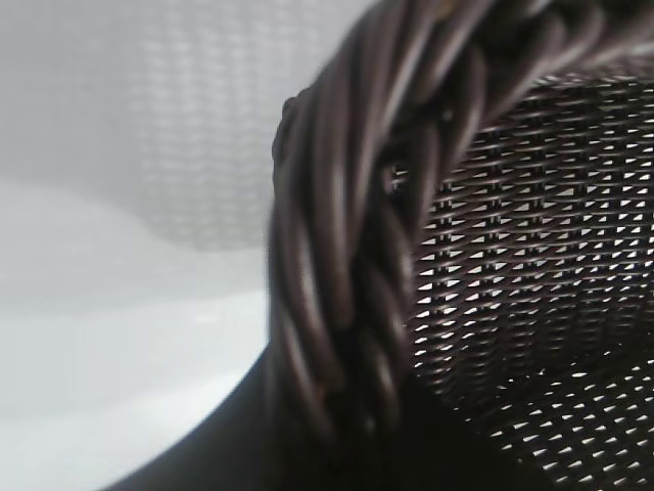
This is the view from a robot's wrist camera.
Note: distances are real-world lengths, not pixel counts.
Between the spot at pixel (207, 276) and the spot at pixel (215, 254), the distance is one centimetre.
A string stretched from the spot at pixel (87, 359) to the spot at pixel (199, 93) would measure thirteen centimetres.
The spot at pixel (87, 359) sits twenty-four centimetres from the camera.
The estimated distance from the spot at pixel (209, 138) to the spot at pixel (173, 423) is fourteen centimetres.
